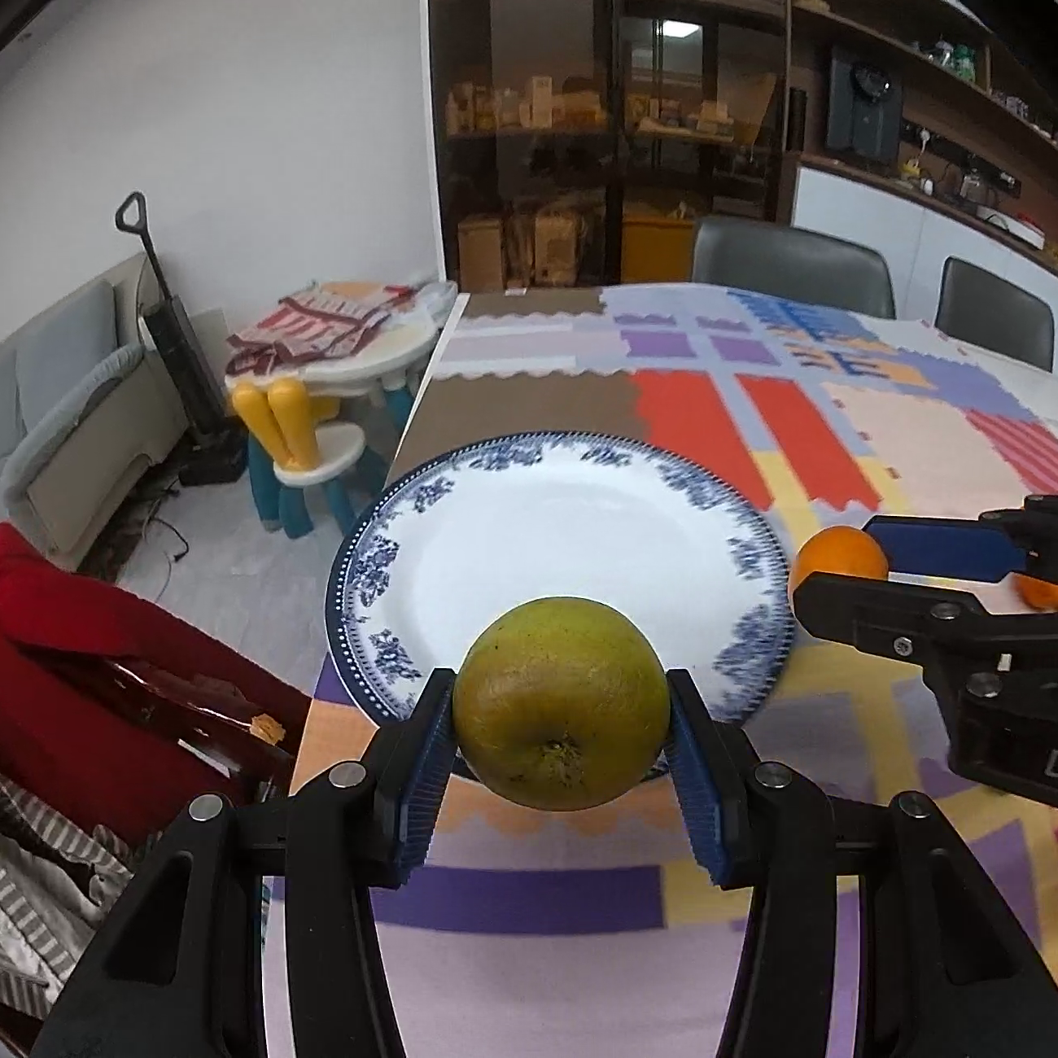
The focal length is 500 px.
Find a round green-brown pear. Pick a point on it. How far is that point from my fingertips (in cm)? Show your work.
Where the fingertips would meet: at (558, 684), depth ≈ 13.1 cm
Round green-brown pear: at (562, 692), depth ≈ 9.2 cm
Forward = object depth - fingertip depth = 9.2 - 13.1 = -3.9 cm
Right of the fingertips ≈ 0.1 cm
Down from the fingertips ≈ -0.9 cm
Total distance = √(forward² + right² + down²) = √((-3.9)² + 0.1² + (-0.9)²) = 4.0 cm
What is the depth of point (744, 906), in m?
0.133
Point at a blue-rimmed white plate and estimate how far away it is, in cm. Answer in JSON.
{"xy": [499, 523], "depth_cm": 26.0}
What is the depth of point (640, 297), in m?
0.547
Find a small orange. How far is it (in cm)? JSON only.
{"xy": [842, 548], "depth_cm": 12.9}
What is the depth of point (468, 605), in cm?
22.3
